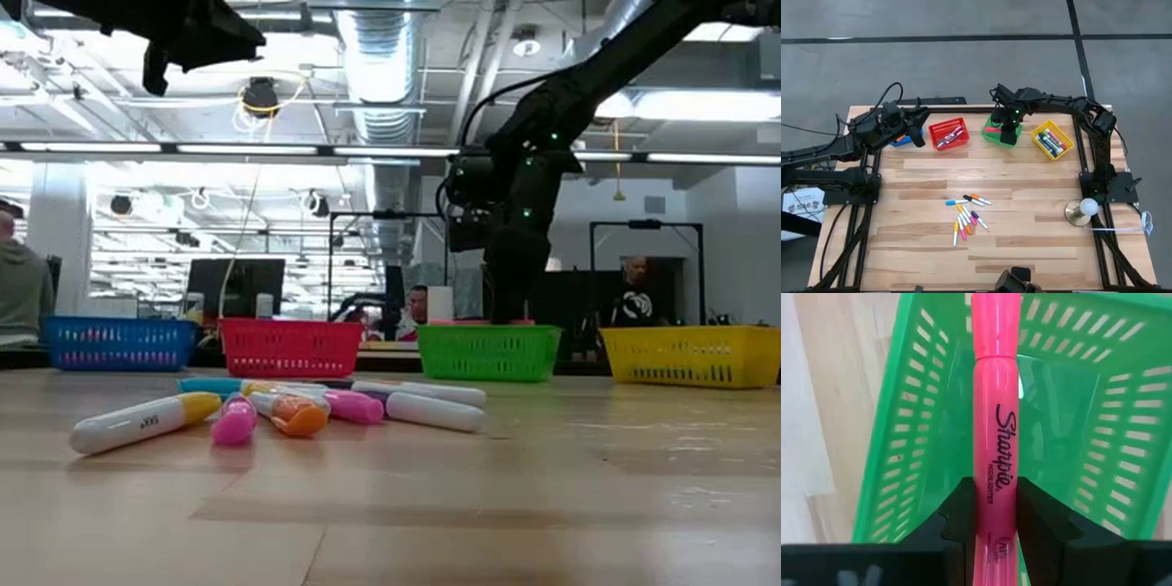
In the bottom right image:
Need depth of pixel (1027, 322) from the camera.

~12.7 centimetres.

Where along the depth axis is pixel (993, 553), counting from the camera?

~8.9 centimetres.

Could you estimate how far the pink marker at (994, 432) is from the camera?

~8.8 centimetres.

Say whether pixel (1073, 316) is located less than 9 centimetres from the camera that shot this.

No.

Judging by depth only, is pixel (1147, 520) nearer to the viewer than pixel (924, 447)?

Yes.

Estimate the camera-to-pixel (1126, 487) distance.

~12.4 centimetres.

